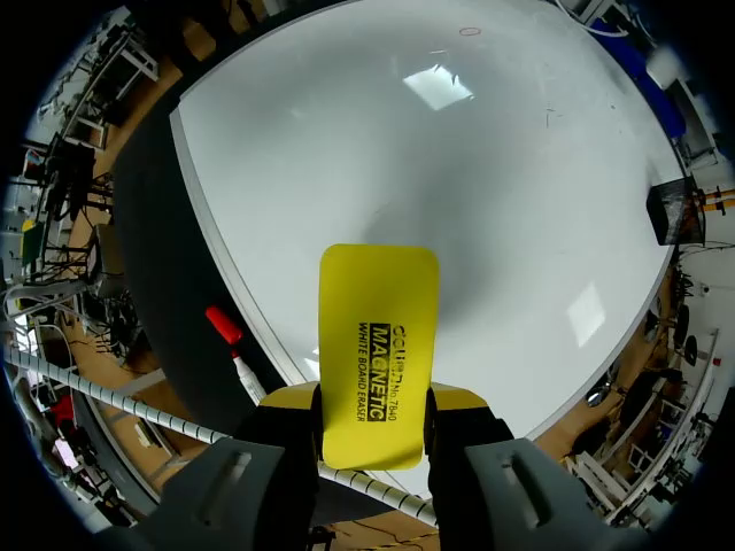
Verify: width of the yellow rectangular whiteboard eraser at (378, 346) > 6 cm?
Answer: No.
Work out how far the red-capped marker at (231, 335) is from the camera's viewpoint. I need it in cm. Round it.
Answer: Approximately 18 cm.
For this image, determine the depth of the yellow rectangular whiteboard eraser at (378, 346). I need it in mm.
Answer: Approximately 87 mm.
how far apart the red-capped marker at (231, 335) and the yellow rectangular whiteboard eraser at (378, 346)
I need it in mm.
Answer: Approximately 155 mm.
